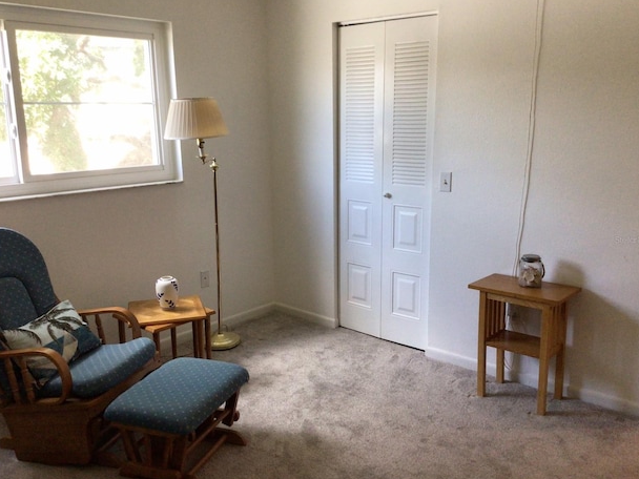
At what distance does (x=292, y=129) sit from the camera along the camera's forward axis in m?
4.07

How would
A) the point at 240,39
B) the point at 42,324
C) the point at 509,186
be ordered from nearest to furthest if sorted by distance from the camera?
the point at 42,324 → the point at 509,186 → the point at 240,39

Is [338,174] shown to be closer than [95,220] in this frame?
No

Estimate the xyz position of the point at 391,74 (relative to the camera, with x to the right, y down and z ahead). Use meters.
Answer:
(0.43, -1.00, 3.47)

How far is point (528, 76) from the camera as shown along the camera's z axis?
9.57 ft

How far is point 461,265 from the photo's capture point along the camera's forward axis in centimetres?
332

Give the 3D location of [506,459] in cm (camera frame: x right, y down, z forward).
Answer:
(82, 96, 252)

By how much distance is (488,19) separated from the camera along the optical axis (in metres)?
3.00

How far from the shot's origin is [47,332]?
253cm

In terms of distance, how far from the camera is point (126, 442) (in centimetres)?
235

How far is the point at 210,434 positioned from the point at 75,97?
2.02 m

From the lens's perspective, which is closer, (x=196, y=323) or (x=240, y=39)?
(x=196, y=323)

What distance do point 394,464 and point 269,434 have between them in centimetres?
61

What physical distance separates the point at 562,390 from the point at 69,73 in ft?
10.5

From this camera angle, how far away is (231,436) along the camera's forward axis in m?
2.63

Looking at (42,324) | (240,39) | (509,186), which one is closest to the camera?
(42,324)

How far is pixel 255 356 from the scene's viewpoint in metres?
3.61

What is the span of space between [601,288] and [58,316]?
8.58 feet

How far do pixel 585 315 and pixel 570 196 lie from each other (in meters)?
0.61

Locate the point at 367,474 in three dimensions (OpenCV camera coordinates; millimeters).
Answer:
(202, 993, 2428)

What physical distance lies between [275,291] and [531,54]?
97.9 inches

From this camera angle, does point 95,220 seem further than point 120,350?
Yes

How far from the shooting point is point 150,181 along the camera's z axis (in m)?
3.63
